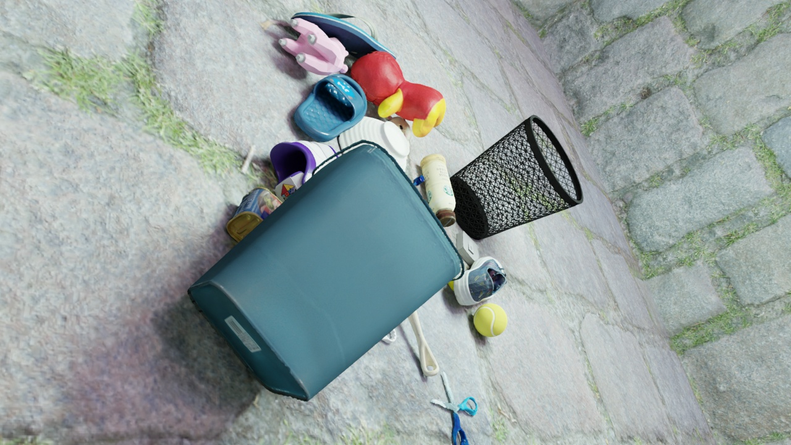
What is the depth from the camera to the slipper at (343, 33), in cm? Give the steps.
Edges: (291, 18), (394, 57)
Actual size across the line of sight ≈ 22.1 cm
Size in pixels = √((394 - 291)² + (57 - 18)²) = 110 px
Focal length ≈ 570 px
Depth = focal length · actual size / size in pixels = 570 · 22.1 / 110 = 114.5 cm
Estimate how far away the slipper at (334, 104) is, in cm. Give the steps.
Edges: (305, 134), (357, 82)
Actual size across the line of sight ≈ 12.9 cm
Size in pixels = √((357 - 305)² + (134 - 82)²) = 74 px
Depth = focal length · actual size / size in pixels = 570 · 12.9 / 74 = 99.4 cm
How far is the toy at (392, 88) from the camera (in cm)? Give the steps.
Edges: (355, 61), (438, 125)
Actual size across the line of sight ≈ 21.5 cm
Size in pixels = √((438 - 355)² + (125 - 61)²) = 105 px
Depth = focal length · actual size / size in pixels = 570 · 21.5 / 105 = 116.7 cm
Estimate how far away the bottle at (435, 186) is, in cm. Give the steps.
Edges: (429, 154), (448, 226)
Actual size across the line of sight ≈ 15.8 cm
Size in pixels = √((448 - 429)² + (226 - 154)²) = 74 px
Depth = focal length · actual size / size in pixels = 570 · 15.8 / 74 = 121.7 cm
